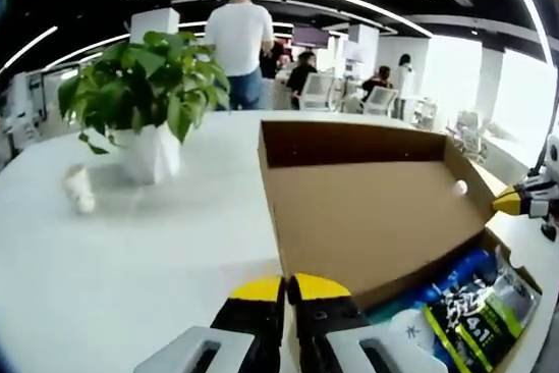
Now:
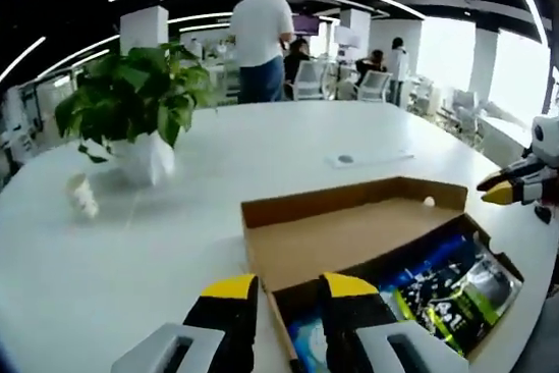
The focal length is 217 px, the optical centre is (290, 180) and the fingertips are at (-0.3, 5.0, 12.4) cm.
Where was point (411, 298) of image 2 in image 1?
[441, 314]
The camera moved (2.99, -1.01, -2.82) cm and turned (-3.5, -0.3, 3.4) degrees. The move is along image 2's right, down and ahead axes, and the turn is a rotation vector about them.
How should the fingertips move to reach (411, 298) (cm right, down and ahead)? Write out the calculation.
Match in image 1: (441, 314)
Lens distortion: too large to triangulate
Depth ≈ 18.2 cm
Right of the camera ≈ 13.2 cm
Down from the camera ≈ 12.7 cm
From the fingertips = (right, down, depth) − fingertips = (13.2, 12.7, 18.2) − (-0.3, 5.0, 12.4) = (13.5, 7.7, 5.8) cm
Between the fingers? no
